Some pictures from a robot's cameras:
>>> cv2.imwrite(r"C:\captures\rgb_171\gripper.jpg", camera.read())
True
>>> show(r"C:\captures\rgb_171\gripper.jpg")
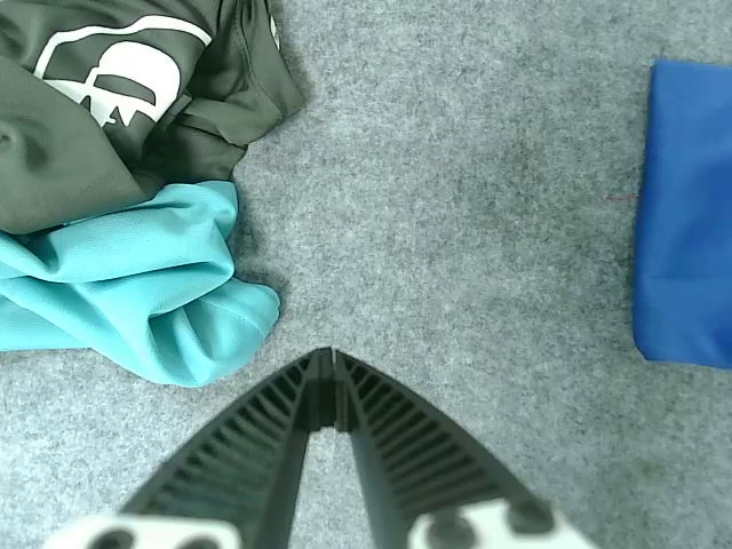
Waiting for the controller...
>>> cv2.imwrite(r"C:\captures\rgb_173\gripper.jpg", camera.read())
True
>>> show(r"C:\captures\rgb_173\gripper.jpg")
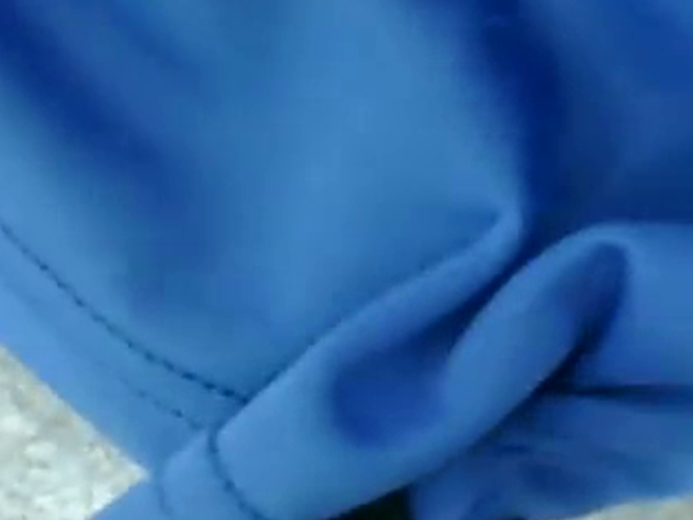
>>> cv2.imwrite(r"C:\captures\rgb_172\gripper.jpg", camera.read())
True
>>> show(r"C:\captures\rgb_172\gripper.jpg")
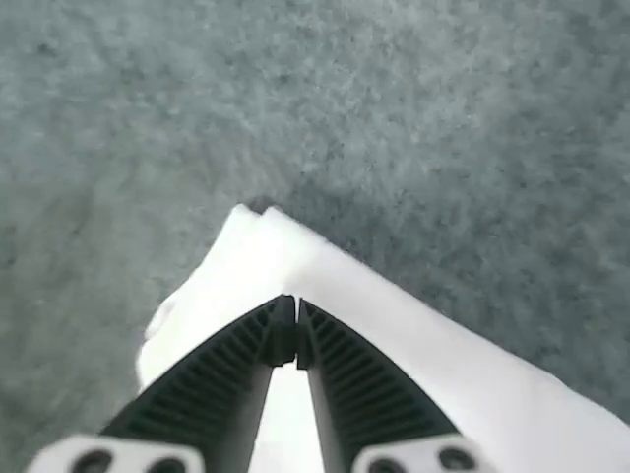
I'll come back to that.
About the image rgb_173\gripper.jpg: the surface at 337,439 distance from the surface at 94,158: 3.9 cm
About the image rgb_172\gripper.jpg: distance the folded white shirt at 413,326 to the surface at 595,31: 11.2 cm
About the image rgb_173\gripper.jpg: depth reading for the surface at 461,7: 10.2 cm
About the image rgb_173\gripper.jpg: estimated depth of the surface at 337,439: 10.8 cm
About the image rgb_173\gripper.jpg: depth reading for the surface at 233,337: 11.4 cm
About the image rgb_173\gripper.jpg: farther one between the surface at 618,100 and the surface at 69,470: The surface at 69,470
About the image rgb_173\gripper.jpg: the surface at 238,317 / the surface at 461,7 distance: 4.1 cm
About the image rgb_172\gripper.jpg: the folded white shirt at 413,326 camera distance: 14.4 cm
